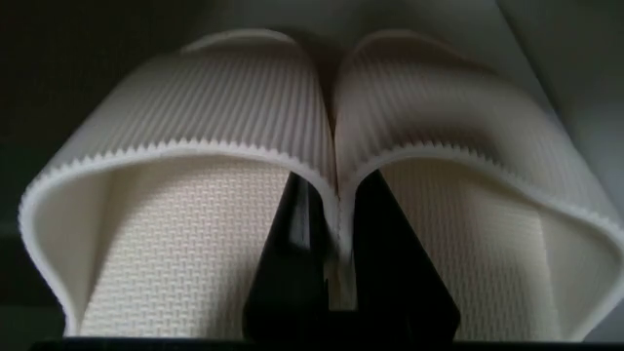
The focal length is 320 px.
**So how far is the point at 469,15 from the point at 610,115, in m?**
0.139 m

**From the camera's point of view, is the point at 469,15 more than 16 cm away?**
yes

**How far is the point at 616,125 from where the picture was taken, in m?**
0.158 m

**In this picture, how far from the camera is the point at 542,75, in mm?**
213 mm

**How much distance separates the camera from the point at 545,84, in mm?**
209 mm

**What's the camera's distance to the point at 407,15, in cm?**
25.1 cm

